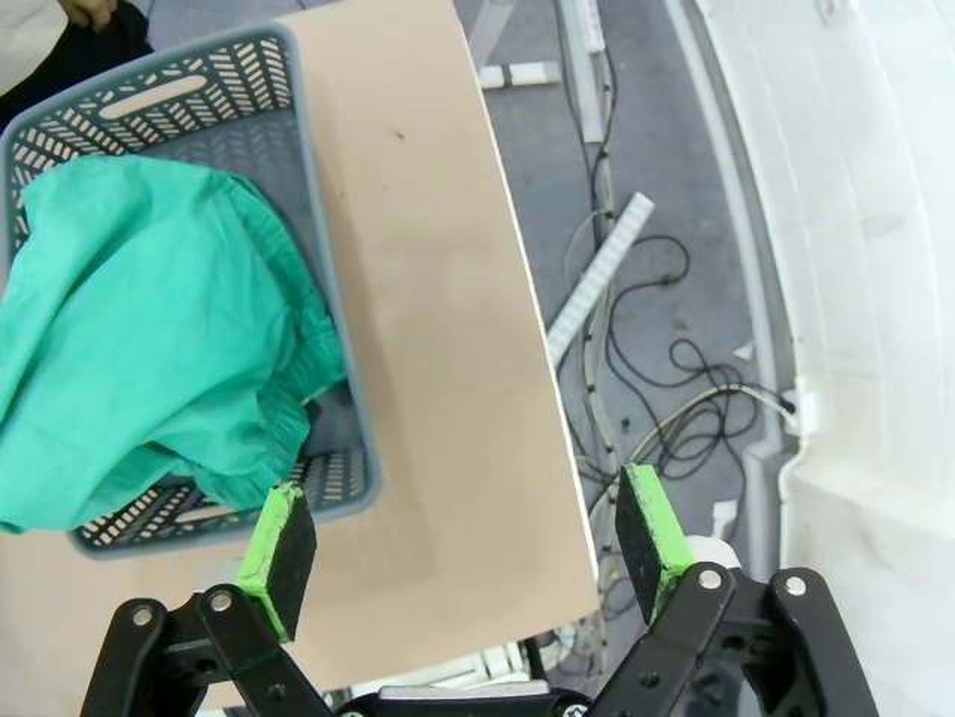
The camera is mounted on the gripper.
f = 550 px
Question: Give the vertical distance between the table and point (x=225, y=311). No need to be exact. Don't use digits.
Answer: twelve centimetres

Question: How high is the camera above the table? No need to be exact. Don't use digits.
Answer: forty-three centimetres

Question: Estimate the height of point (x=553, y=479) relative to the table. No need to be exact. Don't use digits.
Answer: zero centimetres

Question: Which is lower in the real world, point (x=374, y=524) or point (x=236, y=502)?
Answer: point (x=374, y=524)

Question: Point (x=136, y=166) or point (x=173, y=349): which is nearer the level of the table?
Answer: point (x=136, y=166)

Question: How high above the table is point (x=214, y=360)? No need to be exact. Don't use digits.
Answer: fourteen centimetres

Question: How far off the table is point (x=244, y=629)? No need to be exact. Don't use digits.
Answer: thirty-five centimetres

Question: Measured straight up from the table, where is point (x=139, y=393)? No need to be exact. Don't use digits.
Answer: seventeen centimetres

